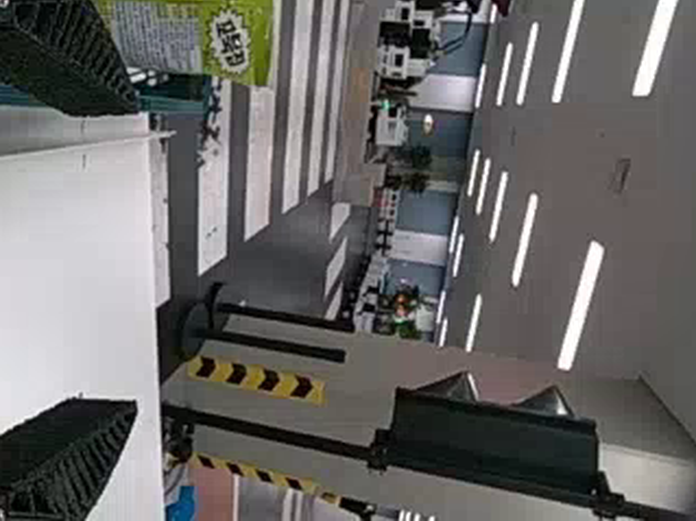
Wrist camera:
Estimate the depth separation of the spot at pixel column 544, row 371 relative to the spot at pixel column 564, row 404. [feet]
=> Around 3.7 feet
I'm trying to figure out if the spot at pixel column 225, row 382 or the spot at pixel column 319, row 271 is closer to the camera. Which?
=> The spot at pixel column 225, row 382
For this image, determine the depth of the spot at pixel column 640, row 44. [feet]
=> Around 12.6 feet
